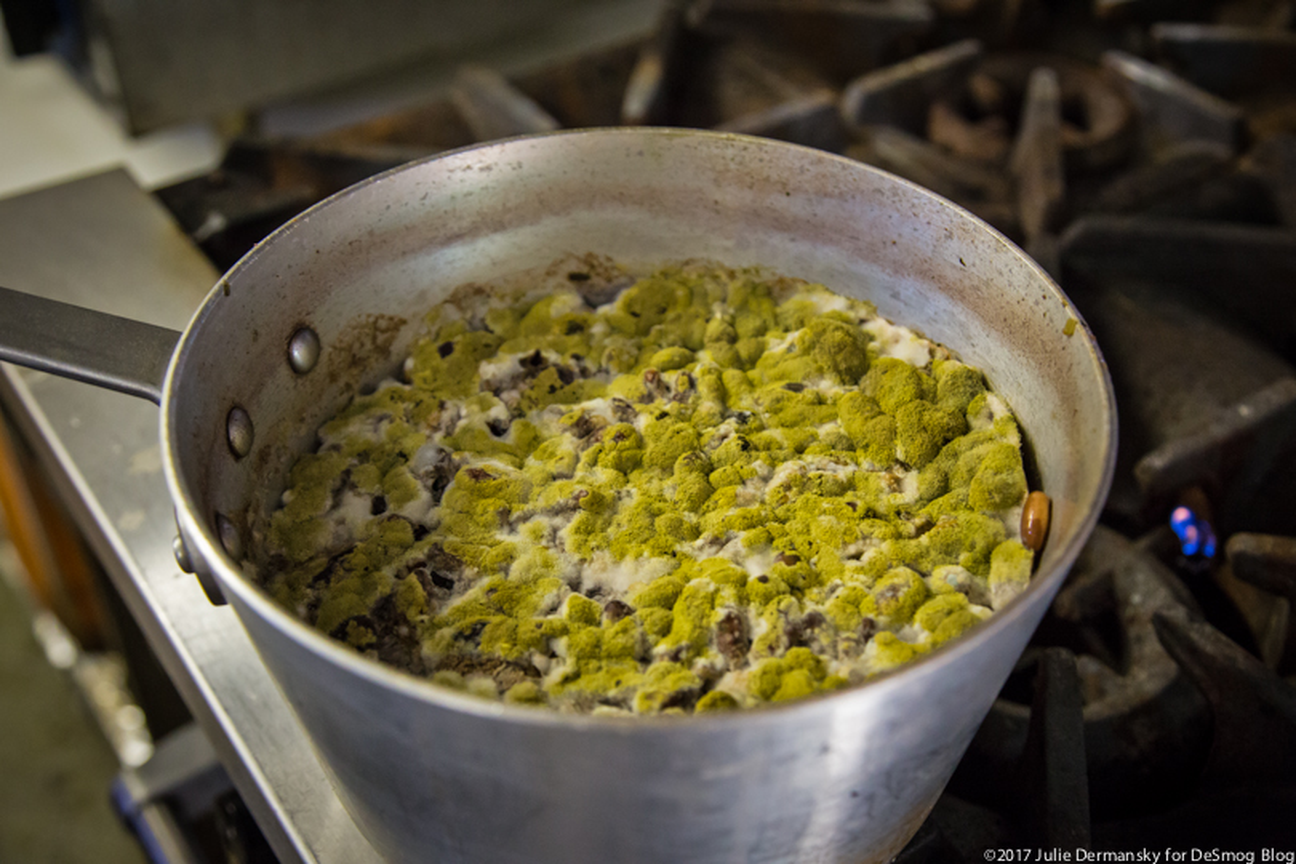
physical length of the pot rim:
19.7 centimetres
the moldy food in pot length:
22.2 centimetres
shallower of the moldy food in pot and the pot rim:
the pot rim
